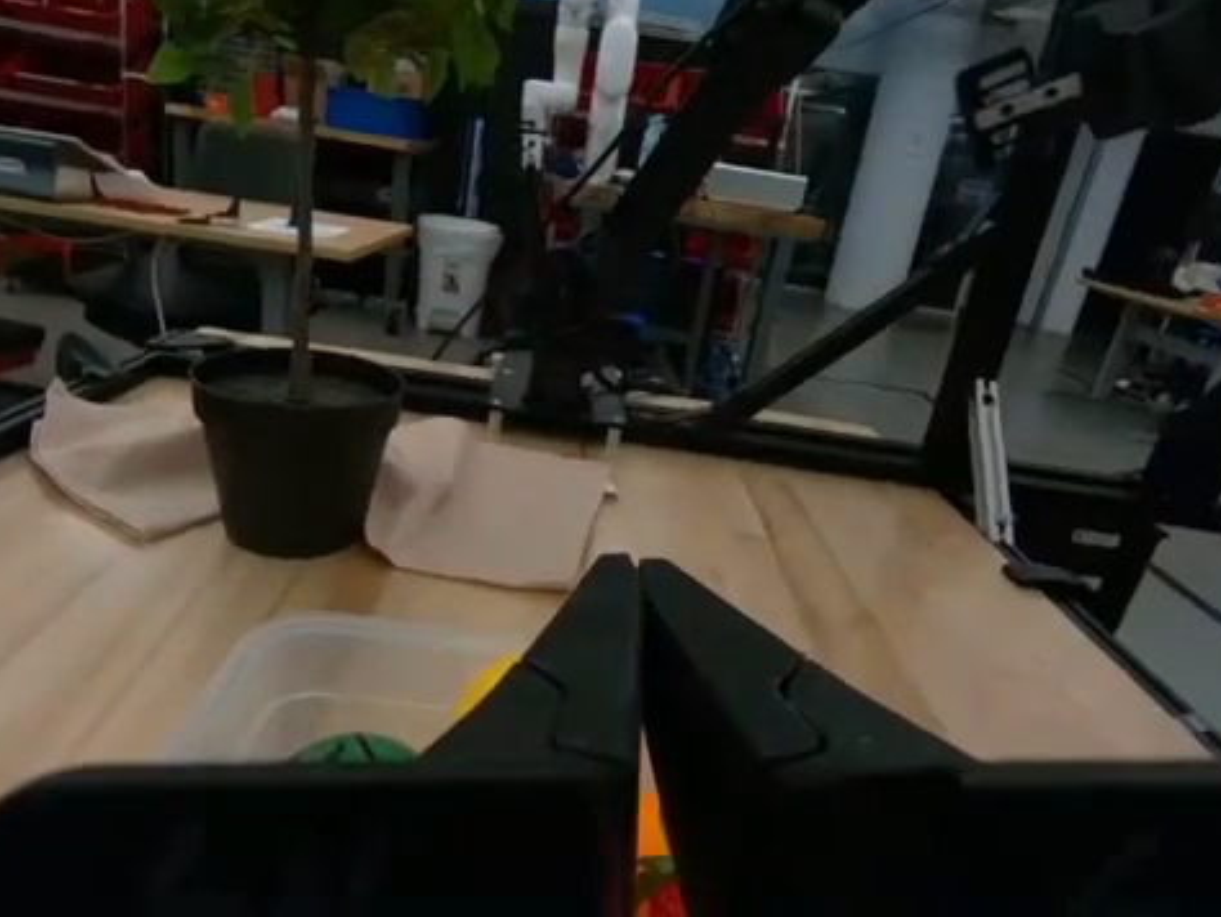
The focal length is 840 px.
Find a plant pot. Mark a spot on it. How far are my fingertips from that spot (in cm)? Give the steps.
Where the fingertips would meet: at (639, 607), depth ≈ 11.0 cm
Plant pot: at (294, 452), depth ≈ 44.7 cm
Ahead = object depth - fingertip depth = 44.7 - 11.0 = 33.7 cm
Right of the fingertips ≈ -15.3 cm
Down from the fingertips ≈ -2.4 cm
Total distance = sqrt(ahead^2 + right^2 + down^2) = sqrt(33.7^2 + (-15.3)^2 + (-2.4)^2) = 37.1 cm
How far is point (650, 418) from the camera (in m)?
0.765
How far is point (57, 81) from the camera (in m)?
4.256
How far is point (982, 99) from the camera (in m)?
0.433
